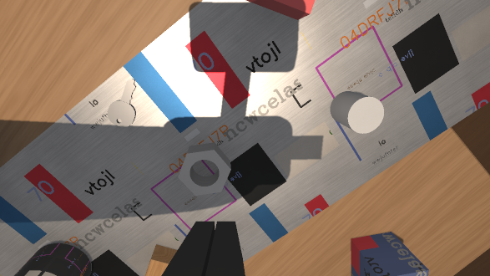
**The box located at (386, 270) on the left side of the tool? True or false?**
False.

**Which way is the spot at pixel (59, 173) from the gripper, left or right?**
Left.

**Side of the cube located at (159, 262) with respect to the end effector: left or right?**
Left.

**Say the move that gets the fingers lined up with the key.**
Left by 8.5 cm and up by 2.7 cm.

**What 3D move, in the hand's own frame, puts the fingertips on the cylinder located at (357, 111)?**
Right by 9.7 cm, up by 2.7 cm and forward by 10.9 cm.

